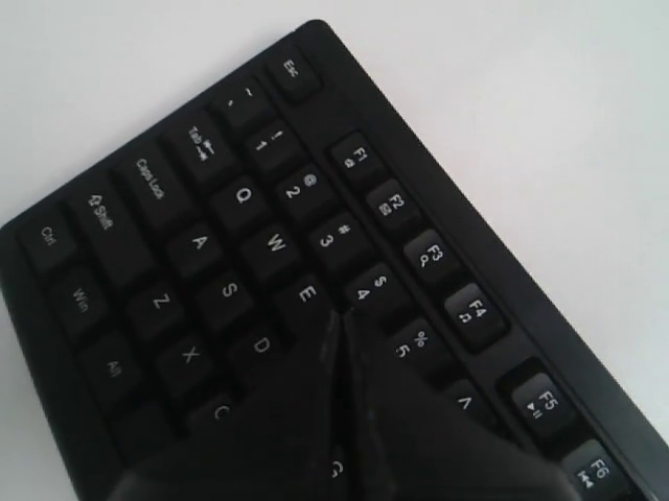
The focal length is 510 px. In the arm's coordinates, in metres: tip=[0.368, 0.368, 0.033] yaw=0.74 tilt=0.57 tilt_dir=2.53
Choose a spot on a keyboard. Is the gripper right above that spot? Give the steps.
Keyboard: at (284, 200)
Spot straight below the gripper: (349, 366)
Offset right in the picture ≈ -0.021 m
Offset up in the picture ≈ 0.049 m
Picture right, in the arm's axes = (cos(yaw), sin(yaw)) = (cos(0.74), sin(0.74)) = (0.738, 0.674)
Picture up, in the arm's axes = (-sin(yaw), cos(yaw)) = (-0.674, 0.738)
Move = offset right × picture right + offset up × picture up = -0.021 × (0.738, 0.674) + 0.049 × (-0.674, 0.738) = (-0.049, 0.022) m
Target = tip + move = (0.368, 0.368) + (-0.049, 0.022) = (0.319, 0.390) m
Length of the move = √((-0.049)² + 0.022²) = 0.054 m
Lined up (within 0.02 m)? 0.054 ≥ 0.02, so no
